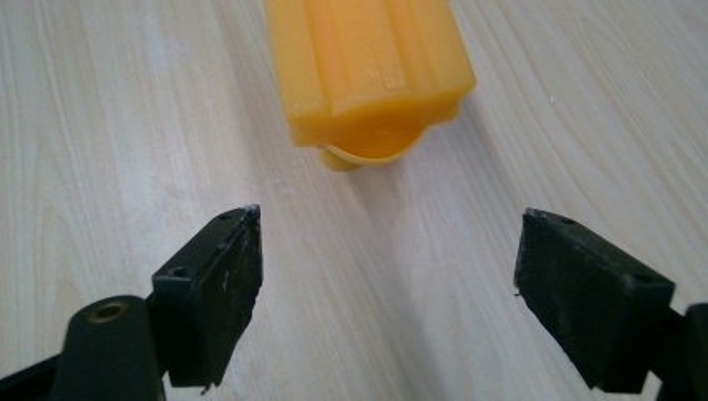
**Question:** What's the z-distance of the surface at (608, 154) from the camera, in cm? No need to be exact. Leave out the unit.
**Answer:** 22

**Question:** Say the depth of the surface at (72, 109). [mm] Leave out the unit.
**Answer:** 220

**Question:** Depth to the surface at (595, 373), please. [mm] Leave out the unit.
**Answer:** 70

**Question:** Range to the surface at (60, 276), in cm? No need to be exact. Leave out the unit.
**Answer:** 19

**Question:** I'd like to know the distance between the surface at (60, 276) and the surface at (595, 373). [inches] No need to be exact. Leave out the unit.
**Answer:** 9

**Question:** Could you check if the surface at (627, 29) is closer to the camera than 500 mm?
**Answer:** Yes.

